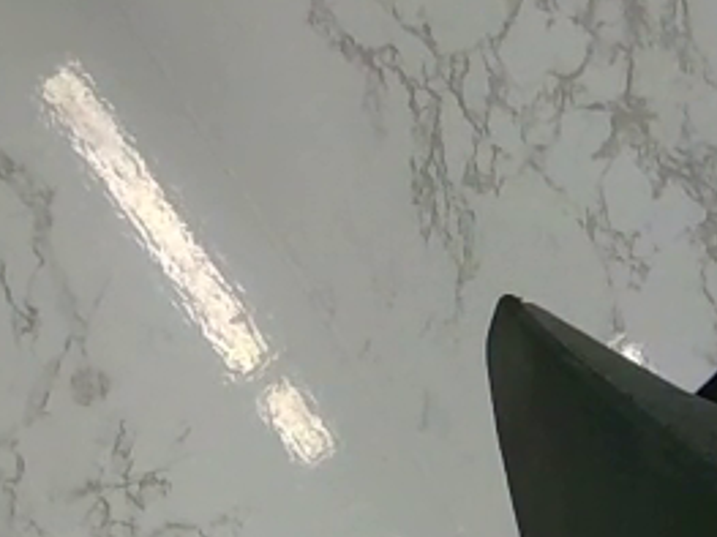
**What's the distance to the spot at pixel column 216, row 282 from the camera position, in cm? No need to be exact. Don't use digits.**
thirty-six centimetres

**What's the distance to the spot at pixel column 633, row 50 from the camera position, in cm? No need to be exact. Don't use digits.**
forty-three centimetres

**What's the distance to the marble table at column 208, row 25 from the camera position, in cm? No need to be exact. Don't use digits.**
thirty-four centimetres

